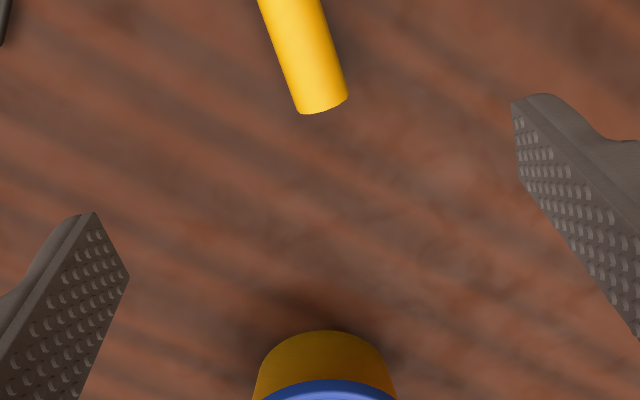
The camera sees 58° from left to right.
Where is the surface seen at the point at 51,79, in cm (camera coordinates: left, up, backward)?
(12.9, 5.8, -27.8)

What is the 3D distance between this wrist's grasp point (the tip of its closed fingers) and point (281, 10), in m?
0.125

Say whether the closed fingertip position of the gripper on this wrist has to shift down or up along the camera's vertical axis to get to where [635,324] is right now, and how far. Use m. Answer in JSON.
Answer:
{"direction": "down", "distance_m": 0.021}

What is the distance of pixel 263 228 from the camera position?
0.322 metres

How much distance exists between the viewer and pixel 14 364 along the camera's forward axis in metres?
0.103

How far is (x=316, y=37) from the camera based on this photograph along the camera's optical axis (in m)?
0.250

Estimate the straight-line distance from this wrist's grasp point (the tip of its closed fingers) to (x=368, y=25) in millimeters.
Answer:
151

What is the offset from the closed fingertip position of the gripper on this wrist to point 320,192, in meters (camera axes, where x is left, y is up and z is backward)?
(-0.004, 0.003, -0.166)

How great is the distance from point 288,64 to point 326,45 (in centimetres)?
1.9

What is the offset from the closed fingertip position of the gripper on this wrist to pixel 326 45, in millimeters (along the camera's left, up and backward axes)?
(-6, 67, -108)

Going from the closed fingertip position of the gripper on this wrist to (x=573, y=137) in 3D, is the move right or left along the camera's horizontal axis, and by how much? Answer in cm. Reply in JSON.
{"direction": "right", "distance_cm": 5.3}

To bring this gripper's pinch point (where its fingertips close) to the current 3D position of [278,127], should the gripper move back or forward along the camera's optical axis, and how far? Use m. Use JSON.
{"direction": "forward", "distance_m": 0.148}

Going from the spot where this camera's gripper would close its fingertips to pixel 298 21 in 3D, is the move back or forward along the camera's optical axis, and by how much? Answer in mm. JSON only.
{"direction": "forward", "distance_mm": 98}

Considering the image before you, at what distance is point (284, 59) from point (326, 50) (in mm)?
19

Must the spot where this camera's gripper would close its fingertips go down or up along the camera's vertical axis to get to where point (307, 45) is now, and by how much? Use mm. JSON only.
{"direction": "up", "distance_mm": 66}

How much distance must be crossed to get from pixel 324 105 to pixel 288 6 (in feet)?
0.151

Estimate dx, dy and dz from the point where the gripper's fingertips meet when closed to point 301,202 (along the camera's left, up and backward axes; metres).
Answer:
(0.007, -0.002, -0.169)

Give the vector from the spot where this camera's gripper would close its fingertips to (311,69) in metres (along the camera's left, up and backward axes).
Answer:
(0.000, 0.056, -0.108)

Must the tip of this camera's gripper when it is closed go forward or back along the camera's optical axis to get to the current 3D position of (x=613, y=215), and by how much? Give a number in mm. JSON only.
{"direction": "back", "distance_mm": 54}

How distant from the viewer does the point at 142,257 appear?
1.077 feet
